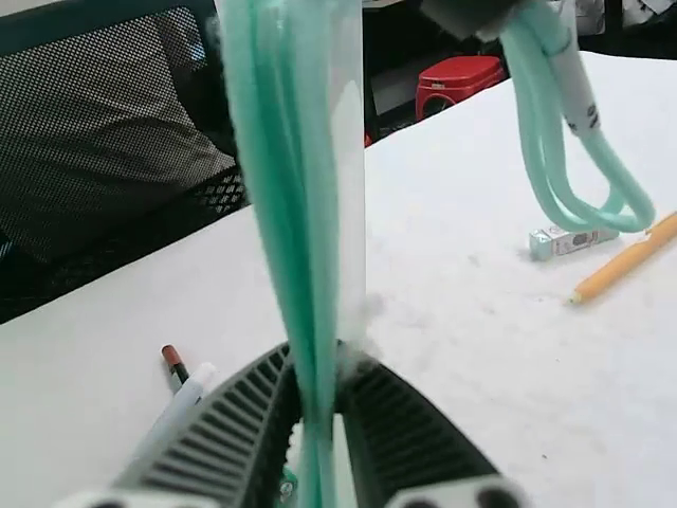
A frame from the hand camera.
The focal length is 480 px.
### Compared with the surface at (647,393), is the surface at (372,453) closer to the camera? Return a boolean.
True

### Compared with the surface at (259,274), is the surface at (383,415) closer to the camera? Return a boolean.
True

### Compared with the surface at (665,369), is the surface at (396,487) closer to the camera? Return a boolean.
True

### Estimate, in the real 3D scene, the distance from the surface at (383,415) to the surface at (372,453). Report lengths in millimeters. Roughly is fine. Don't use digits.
Ten millimetres.

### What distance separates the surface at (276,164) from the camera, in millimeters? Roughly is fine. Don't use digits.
Eighty-seven millimetres.

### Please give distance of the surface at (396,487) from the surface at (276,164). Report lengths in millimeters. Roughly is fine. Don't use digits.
Fifty-nine millimetres.

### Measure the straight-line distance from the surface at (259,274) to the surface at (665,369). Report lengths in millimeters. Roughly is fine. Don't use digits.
Two hundred ninety-seven millimetres.

